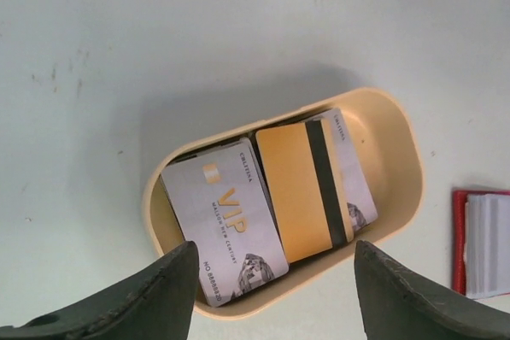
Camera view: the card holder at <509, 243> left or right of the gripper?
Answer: Right
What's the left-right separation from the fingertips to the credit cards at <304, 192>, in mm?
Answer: 18 millimeters to the right
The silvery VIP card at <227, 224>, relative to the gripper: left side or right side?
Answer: Left
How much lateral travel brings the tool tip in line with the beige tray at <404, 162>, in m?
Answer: 0.09 meters to the right
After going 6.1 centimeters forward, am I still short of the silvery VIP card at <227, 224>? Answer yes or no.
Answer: No
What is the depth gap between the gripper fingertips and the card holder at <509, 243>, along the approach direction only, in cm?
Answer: 11 centimeters
